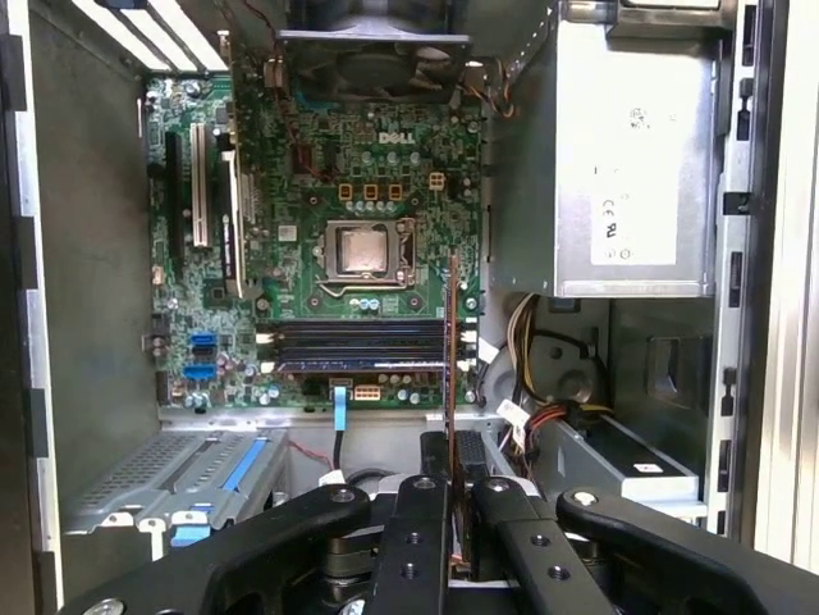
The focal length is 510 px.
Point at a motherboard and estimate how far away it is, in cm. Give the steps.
Pixel: (311, 221)
Edge pixels: (151, 237), (479, 235)
Size in pixels = sqrt((479 - 151)^2 + (237 - 235)^2) = 328 px
Actual size: about 24.5 cm
Distance from the camera = focal length * actual size / size in pixels = 510 * 24.5 / 328 = 38.1 cm
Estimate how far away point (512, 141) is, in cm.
32.2
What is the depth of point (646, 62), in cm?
23.8
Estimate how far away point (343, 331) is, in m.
0.380
